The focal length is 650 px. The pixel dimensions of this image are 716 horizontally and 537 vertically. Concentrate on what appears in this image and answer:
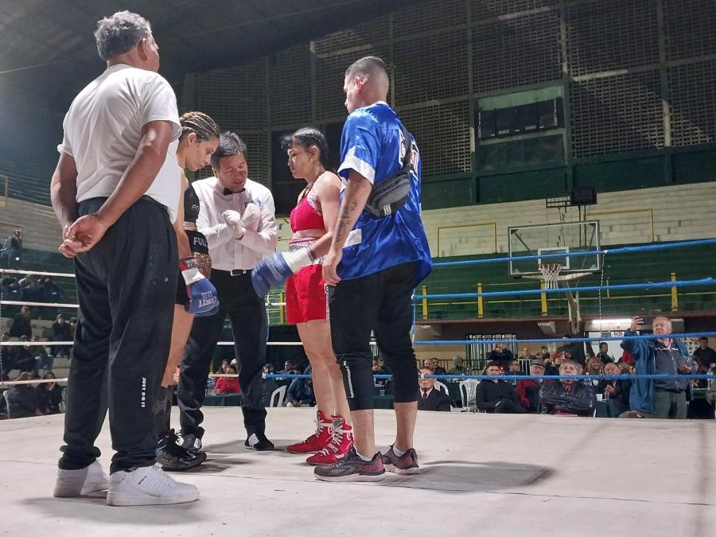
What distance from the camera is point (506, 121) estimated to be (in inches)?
581

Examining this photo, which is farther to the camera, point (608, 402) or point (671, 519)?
point (608, 402)

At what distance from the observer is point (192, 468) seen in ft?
7.74

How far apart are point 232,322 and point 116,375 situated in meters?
1.33

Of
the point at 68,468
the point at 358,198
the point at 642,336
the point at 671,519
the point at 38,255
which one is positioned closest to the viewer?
the point at 671,519

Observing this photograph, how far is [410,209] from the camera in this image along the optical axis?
2.39 metres

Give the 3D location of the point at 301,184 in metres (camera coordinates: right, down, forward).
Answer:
(-1.35, -2.03, 15.70)

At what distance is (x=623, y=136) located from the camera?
14.0m

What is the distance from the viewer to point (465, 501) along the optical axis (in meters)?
1.70

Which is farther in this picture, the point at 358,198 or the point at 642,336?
the point at 642,336

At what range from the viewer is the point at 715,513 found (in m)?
1.56

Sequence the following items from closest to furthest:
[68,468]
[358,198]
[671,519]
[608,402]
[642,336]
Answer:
[671,519]
[68,468]
[358,198]
[642,336]
[608,402]

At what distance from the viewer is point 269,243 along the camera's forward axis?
9.67 ft

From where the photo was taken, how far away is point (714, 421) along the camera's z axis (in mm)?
3710

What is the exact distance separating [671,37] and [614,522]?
47.5 feet

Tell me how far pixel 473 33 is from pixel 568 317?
684 cm

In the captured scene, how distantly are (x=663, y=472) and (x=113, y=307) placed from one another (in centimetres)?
178

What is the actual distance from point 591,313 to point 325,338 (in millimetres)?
11090

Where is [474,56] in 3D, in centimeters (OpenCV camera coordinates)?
(266, -486, 1502)

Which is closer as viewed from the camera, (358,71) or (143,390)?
(143,390)

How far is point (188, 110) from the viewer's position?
643 inches

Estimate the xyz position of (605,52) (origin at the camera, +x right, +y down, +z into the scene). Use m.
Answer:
(5.28, -4.63, 14.11)

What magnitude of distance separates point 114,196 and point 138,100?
30cm
